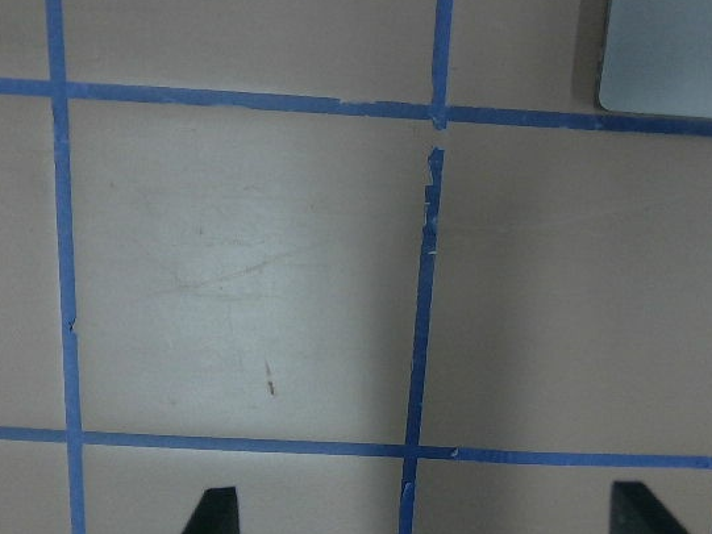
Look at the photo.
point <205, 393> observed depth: 43.6cm
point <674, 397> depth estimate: 43.3cm
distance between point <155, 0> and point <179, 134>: 8.1cm
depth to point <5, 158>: 40.2cm
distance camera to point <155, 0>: 38.1cm
